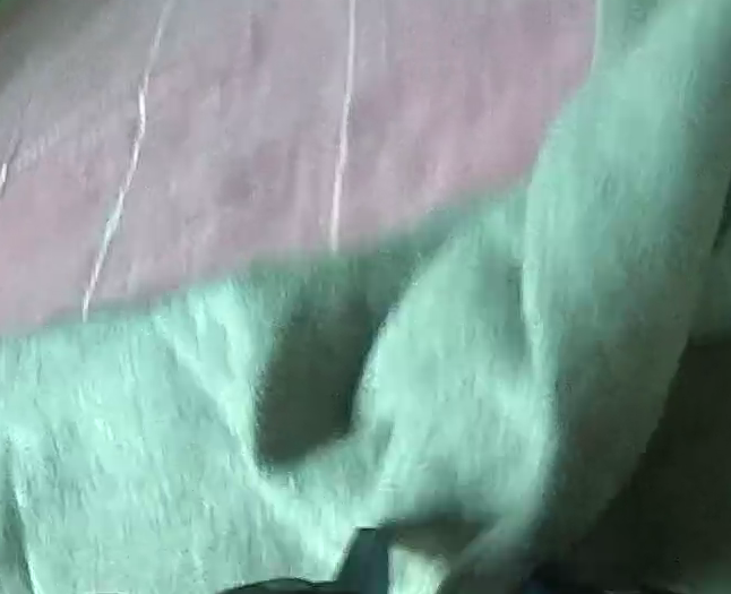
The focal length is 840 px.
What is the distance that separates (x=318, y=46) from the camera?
409mm

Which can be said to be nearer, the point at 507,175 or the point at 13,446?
the point at 507,175

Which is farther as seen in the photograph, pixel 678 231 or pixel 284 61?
pixel 284 61

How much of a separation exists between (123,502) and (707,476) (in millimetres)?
177

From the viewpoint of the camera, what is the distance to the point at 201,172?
391 millimetres

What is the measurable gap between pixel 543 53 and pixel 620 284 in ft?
0.57

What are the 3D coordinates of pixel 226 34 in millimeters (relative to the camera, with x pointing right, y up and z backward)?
(-87, 161, -496)

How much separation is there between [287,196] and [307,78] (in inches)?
3.53

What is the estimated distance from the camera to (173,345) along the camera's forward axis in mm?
280

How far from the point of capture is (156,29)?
0.60 m

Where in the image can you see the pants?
(583,310)

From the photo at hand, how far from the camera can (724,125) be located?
146 millimetres

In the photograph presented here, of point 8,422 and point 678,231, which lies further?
point 8,422

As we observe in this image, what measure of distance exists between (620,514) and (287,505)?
0.08 metres

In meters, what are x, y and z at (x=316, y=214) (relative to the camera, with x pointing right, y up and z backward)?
(-0.018, 0.030, -0.308)

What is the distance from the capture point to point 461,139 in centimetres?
28.4

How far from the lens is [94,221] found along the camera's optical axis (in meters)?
0.44

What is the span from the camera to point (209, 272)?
0.33 metres
